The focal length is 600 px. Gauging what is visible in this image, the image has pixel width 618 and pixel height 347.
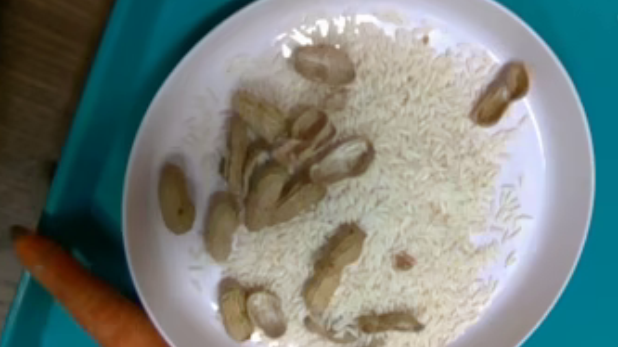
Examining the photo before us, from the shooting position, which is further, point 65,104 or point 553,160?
point 553,160

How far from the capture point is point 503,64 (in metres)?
0.236

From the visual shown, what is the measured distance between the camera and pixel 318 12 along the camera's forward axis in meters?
0.219

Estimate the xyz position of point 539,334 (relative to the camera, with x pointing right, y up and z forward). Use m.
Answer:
(0.110, -0.078, 0.288)

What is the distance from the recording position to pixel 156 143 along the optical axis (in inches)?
8.78

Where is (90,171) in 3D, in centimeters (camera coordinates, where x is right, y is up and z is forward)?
(-8.3, 0.1, 22.7)

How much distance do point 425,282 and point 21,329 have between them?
16.8cm

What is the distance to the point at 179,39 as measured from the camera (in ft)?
0.730

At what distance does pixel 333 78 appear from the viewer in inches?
8.94

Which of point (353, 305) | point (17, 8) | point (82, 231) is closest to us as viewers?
point (17, 8)

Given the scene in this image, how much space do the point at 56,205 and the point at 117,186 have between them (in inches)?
0.97

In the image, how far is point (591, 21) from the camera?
0.243m

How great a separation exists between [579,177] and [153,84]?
0.172m

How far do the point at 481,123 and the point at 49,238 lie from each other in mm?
172

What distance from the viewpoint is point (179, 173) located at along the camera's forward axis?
23.0cm

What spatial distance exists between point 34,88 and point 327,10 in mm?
113

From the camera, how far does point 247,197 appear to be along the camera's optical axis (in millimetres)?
230

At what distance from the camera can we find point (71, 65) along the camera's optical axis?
0.224 meters

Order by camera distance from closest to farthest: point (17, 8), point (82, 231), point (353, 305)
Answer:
point (17, 8) → point (82, 231) → point (353, 305)

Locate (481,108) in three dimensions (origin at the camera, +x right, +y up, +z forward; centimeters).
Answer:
(6.8, 2.6, 24.1)

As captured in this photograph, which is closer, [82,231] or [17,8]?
[17,8]

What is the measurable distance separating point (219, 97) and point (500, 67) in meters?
0.109
